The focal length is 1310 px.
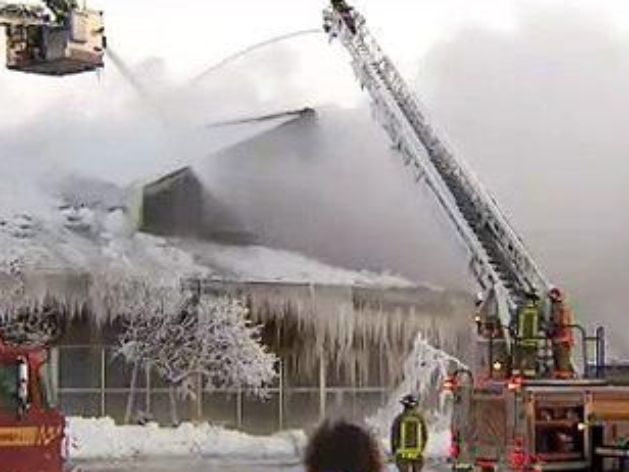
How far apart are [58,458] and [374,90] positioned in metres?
12.4

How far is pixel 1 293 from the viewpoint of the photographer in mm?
28154

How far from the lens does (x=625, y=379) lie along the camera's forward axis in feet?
63.3

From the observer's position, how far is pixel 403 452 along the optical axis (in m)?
17.0

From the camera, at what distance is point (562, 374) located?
2098 cm

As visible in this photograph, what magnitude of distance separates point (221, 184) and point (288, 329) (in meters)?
5.74

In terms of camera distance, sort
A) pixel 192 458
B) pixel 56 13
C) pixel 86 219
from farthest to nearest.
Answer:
pixel 86 219 > pixel 192 458 > pixel 56 13

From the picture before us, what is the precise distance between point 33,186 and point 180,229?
488cm

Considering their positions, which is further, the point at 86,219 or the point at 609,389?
the point at 86,219

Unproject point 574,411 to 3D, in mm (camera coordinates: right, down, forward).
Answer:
(3802, 2564, 19158)

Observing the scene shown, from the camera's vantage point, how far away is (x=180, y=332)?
29784mm

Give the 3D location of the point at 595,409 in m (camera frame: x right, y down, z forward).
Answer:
(4.09, 2.53, 19.11)

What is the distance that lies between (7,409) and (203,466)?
34.0 feet

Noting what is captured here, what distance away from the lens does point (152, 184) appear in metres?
34.7

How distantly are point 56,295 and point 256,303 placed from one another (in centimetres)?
467

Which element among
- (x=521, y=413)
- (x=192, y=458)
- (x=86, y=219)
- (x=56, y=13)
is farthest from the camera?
(x=86, y=219)

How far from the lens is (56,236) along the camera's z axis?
31.9 m

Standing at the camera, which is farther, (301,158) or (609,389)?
(301,158)

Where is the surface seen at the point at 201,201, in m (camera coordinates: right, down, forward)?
(-3.02, -0.93, 34.87)

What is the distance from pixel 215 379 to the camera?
3035cm

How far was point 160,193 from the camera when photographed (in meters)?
34.7

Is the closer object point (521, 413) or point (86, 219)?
point (521, 413)

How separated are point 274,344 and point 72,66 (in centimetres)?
1619
